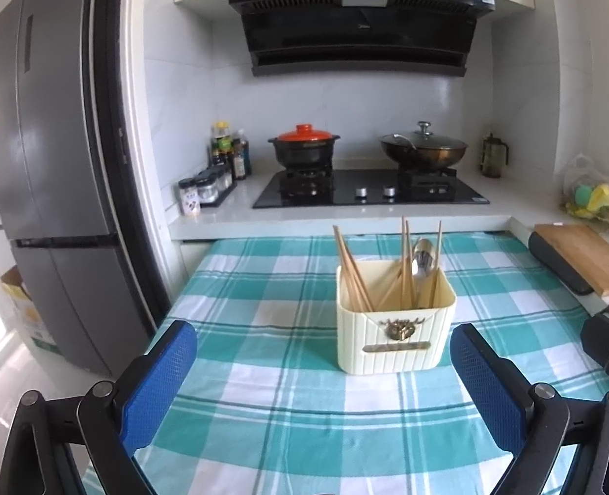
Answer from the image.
Compared with the spot at 259,53, is the spot at 73,249 closer to the camera? (Y/N)
Y
How far from the camera would you say the spot at 262,274 is? (Unit: meters) Roughly is fine. Digits only.
0.69
How far does the camera sit from the spot at 107,187? (Unit: meters) Roughly is fine. Digits only.
0.73
